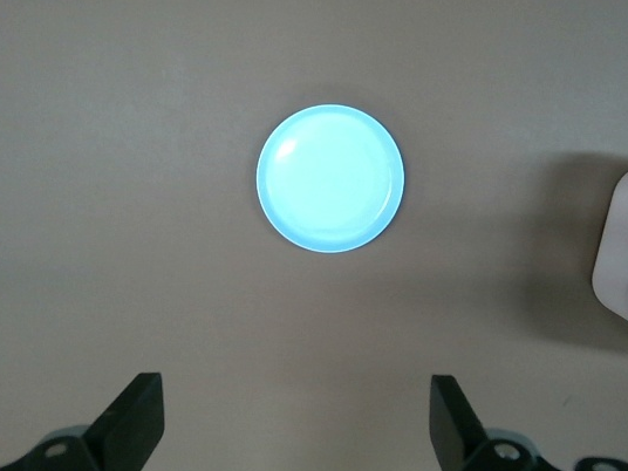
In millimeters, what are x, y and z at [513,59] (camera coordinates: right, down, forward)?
(252, -223, 561)

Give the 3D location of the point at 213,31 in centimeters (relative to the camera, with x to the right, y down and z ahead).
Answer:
(-12.6, -25.7, 56.8)

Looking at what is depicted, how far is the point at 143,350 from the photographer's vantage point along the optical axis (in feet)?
2.070

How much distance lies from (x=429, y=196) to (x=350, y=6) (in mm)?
258

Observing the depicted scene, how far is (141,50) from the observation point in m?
0.574

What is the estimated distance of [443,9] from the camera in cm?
55.5

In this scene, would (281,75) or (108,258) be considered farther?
(108,258)

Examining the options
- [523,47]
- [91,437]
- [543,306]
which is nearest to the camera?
[91,437]

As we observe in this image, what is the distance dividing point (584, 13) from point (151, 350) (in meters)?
0.715

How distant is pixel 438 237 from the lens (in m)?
0.597

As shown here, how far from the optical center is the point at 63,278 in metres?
0.619

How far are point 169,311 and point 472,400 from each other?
0.436m

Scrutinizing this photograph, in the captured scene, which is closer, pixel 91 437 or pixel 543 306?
pixel 91 437

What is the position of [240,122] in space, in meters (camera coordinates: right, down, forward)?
(-0.094, -0.145, 0.583)

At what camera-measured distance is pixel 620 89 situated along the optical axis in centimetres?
56.2

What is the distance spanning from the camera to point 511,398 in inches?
24.61

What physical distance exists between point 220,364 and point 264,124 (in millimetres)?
330

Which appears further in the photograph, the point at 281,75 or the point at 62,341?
the point at 62,341

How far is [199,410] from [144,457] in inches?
21.49

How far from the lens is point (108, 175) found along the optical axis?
598 millimetres

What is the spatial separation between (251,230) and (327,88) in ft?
0.681

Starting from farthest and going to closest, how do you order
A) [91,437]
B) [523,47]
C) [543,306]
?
[543,306] → [523,47] → [91,437]

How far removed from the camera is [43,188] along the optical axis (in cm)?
60.3
